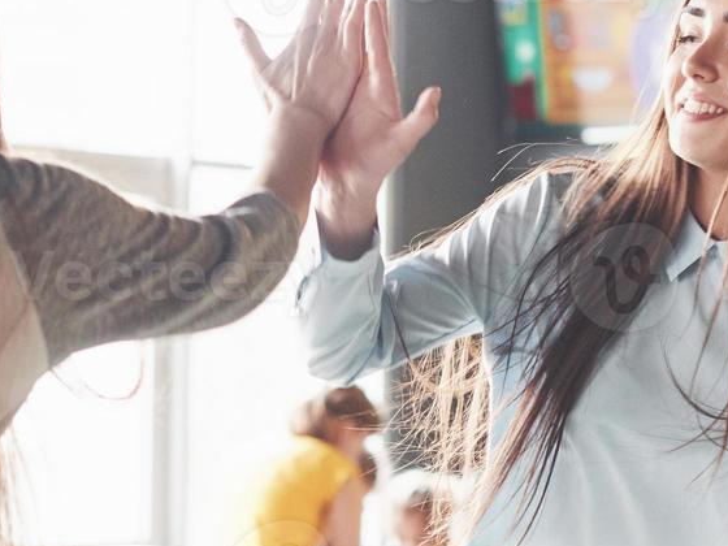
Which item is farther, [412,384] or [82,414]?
[82,414]

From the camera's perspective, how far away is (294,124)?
5.39ft

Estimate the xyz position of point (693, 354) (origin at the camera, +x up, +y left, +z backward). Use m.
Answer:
(-0.09, -0.35, -2.13)

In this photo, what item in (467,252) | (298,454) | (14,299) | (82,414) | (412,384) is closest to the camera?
(14,299)

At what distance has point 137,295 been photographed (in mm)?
1374

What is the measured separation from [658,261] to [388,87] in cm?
50

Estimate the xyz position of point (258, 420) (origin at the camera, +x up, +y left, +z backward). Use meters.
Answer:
(-0.54, 0.39, -7.29)

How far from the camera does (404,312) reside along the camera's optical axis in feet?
6.91

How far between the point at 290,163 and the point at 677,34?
777 mm

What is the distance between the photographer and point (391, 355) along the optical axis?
211 centimetres

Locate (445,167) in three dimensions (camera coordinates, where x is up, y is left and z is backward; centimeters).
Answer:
(42, -32, -784)

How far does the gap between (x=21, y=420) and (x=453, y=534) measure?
2.37 feet

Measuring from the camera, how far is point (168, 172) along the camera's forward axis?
695 centimetres

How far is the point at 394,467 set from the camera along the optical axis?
639 cm

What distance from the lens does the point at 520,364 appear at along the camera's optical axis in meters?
2.18

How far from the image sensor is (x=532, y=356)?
2154 mm

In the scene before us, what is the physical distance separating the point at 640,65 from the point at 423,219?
3.33ft

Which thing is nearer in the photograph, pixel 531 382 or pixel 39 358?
pixel 39 358

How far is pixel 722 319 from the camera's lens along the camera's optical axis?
7.00 ft

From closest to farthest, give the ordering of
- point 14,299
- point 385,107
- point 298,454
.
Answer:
point 14,299 < point 385,107 < point 298,454

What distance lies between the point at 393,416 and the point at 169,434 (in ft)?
2.63

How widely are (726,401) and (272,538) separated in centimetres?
297

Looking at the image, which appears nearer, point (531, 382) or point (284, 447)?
point (531, 382)
